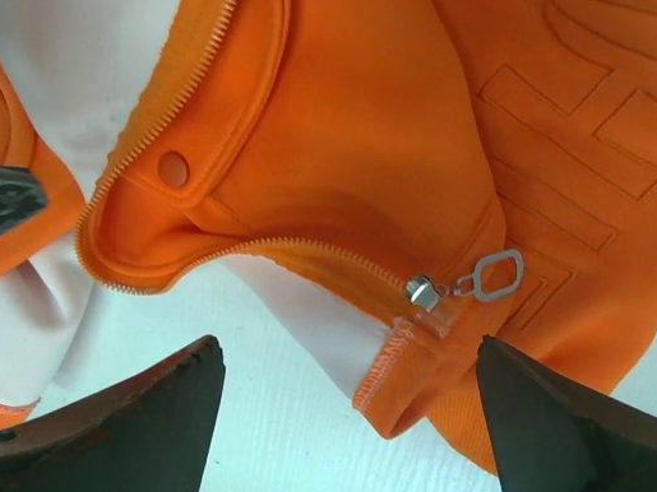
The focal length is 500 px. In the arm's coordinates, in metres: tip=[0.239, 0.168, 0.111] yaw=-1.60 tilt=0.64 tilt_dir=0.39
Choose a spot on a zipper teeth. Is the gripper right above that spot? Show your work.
Zipper teeth: at (221, 27)
Spot straight below the gripper: (378, 310)
Gap right in the picture ~ -0.066 m
Gap up in the picture ~ 0.098 m
Picture right, in the arm's axes = (cos(yaw), sin(yaw)) = (cos(-1.60), sin(-1.60)) = (-0.029, -1.000)
Picture up, in the arm's axes = (-sin(yaw), cos(yaw)) = (1.000, -0.029)
Move = gap right * picture right + gap up * picture up = -0.066 * (-0.029, -1.000) + 0.098 * (1.000, -0.029) = (0.100, 0.063) m
New position = tip + move = (0.239, 0.168) + (0.100, 0.063) = (0.339, 0.231) m
Distance to move = sqrt(0.100**2 + 0.063**2) = 0.118 m
Lined up (within 0.02 m)? 0.118 >= 0.02, so no
